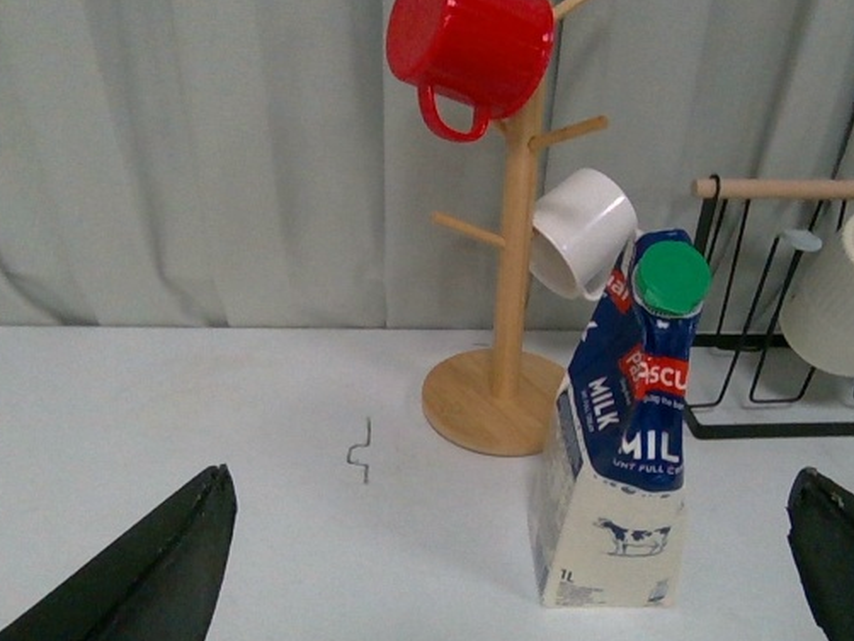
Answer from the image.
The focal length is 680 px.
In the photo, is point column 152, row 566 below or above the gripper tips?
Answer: below
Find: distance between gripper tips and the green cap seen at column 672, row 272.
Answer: 8.1 inches
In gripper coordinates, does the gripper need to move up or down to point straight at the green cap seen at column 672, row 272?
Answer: down
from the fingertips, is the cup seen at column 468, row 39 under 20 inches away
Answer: yes
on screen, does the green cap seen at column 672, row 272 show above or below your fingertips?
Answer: above
